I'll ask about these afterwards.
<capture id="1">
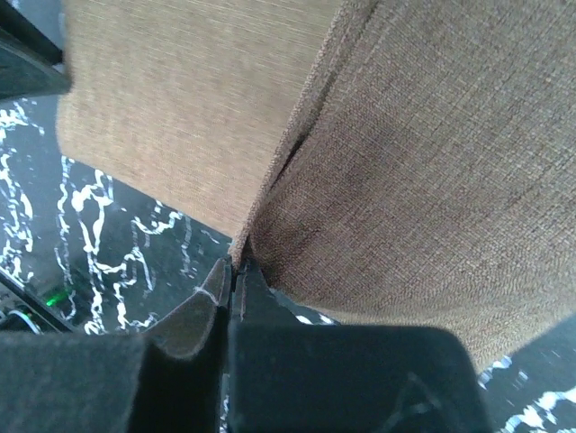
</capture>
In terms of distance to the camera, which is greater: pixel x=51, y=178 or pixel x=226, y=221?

Pixel x=51, y=178.

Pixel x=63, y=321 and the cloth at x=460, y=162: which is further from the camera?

Pixel x=63, y=321.

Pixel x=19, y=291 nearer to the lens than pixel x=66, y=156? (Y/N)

N.

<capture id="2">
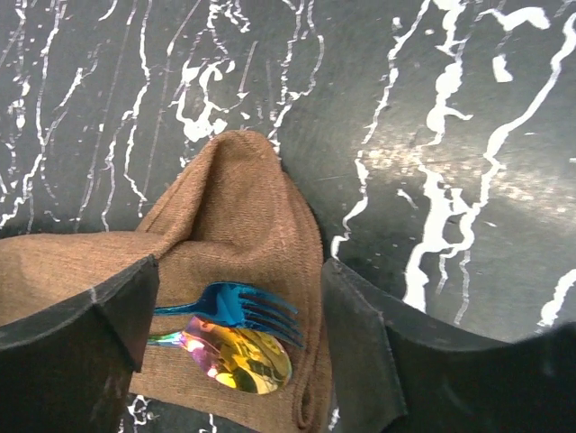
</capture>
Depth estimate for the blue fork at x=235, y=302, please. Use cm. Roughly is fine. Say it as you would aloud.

Eighteen centimetres.

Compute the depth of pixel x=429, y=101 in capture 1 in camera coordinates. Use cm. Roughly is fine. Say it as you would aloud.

Seventeen centimetres.

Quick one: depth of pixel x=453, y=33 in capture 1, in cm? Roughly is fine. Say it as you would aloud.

Sixteen centimetres.

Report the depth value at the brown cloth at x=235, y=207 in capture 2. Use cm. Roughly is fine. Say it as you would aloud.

Nineteen centimetres.

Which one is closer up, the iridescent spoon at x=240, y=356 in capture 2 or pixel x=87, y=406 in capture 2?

Pixel x=87, y=406 in capture 2.

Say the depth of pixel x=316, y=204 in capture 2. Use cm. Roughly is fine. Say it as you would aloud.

Nineteen centimetres.

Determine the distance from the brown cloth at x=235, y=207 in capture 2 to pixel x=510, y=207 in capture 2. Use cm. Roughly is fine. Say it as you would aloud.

Twelve centimetres.

